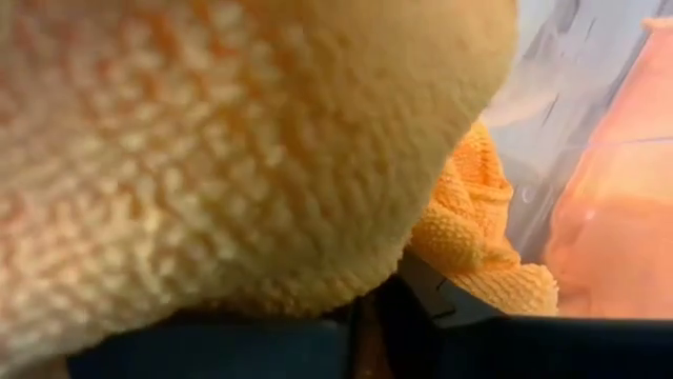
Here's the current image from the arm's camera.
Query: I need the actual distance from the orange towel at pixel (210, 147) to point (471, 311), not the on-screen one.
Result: 5.1cm
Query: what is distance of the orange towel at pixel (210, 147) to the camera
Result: 4.5cm
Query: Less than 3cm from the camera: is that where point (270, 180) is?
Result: nope
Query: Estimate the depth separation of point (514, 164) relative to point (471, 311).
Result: 10.2cm
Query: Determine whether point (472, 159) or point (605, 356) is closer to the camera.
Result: point (605, 356)
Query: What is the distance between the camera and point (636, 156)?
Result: 15.3cm
